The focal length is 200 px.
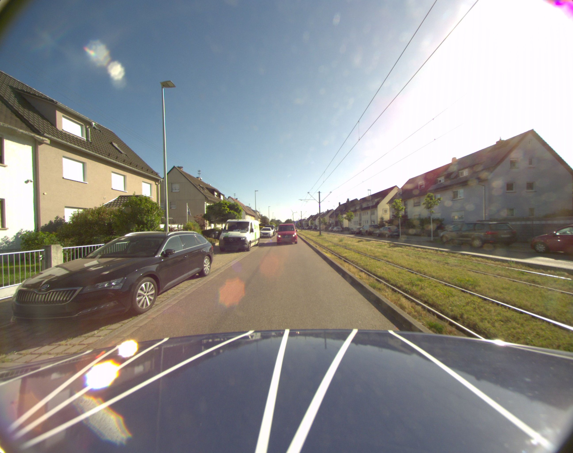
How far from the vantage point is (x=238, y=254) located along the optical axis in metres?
12.6

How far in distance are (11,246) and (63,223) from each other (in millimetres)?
1852

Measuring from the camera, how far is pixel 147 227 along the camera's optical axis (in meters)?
8.84

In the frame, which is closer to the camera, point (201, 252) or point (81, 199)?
point (201, 252)

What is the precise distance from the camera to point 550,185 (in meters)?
22.8

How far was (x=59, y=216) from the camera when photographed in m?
10.7

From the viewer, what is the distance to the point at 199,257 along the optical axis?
618 centimetres

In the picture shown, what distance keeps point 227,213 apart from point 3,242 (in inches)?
571

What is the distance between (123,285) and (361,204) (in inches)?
2637

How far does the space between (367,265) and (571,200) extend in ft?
107

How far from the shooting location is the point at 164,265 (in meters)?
4.46

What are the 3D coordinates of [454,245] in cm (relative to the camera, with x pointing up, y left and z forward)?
(-135, -1324, 1595)

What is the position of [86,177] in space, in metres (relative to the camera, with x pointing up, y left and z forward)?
(3.09, 12.08, 12.06)

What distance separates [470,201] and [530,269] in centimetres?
2374

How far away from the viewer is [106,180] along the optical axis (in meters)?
13.4

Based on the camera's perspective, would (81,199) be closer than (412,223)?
Yes

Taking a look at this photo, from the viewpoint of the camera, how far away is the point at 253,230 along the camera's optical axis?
14082 mm

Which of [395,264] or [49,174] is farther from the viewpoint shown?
[49,174]

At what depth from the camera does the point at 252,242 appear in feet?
48.0

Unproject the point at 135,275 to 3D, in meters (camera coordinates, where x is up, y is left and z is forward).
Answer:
(-0.86, 2.84, 3.76)

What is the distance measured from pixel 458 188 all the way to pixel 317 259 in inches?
1095

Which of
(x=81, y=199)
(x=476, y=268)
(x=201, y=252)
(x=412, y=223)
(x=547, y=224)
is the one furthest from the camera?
(x=412, y=223)

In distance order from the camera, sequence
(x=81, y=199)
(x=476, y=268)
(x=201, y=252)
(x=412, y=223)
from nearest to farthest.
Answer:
(x=201, y=252) < (x=476, y=268) < (x=81, y=199) < (x=412, y=223)
